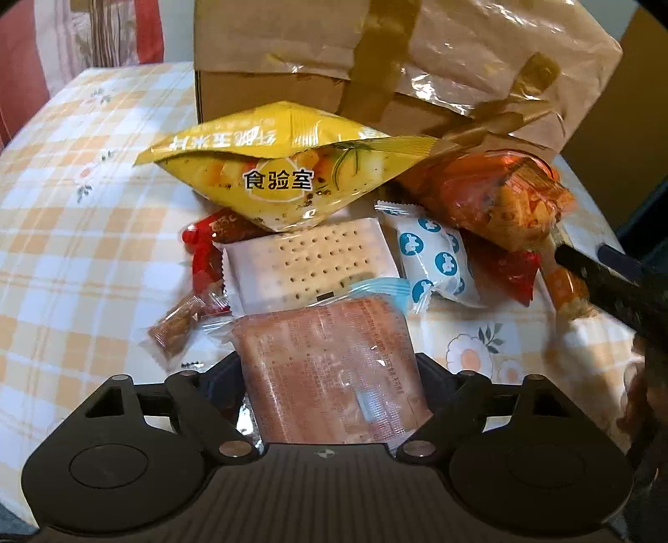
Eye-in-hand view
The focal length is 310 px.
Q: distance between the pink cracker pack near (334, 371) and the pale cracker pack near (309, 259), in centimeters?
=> 7.3 centimeters.
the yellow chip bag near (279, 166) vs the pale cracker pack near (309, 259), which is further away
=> The pale cracker pack.
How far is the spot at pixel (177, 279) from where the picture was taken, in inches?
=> 6.9 inches.
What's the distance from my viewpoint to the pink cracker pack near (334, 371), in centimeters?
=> 11.9 centimeters.
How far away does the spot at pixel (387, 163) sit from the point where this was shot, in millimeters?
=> 136 millimeters.
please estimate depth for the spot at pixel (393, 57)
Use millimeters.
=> 144 millimeters.
